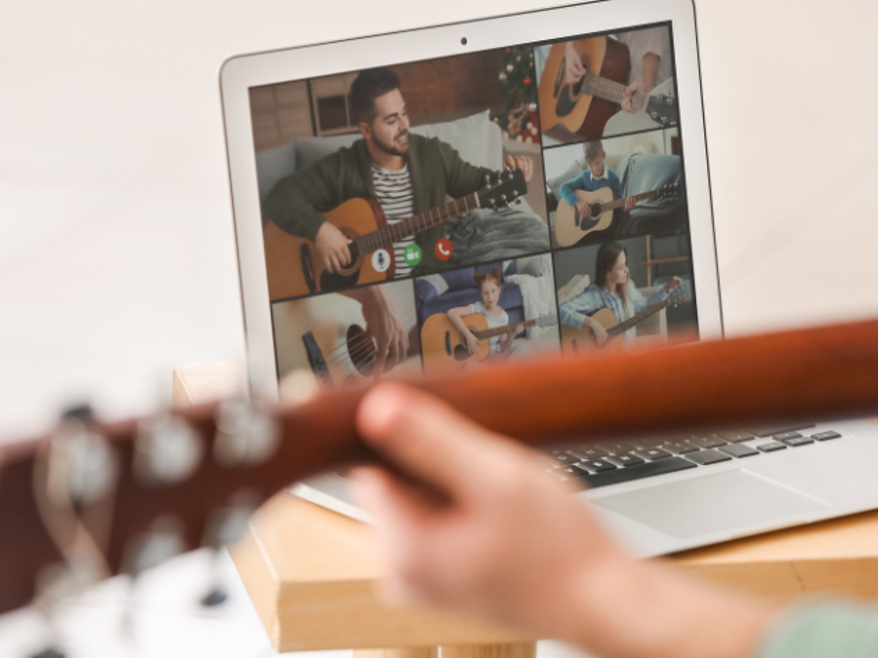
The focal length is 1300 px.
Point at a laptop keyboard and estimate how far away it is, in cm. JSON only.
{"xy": [677, 453], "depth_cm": 65.8}
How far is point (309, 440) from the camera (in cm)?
42.6
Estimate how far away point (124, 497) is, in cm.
41.4
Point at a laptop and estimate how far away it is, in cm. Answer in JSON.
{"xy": [521, 246], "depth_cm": 72.9}
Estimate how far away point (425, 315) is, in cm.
72.0
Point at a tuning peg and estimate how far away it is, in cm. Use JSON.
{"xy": [79, 461], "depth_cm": 40.7}
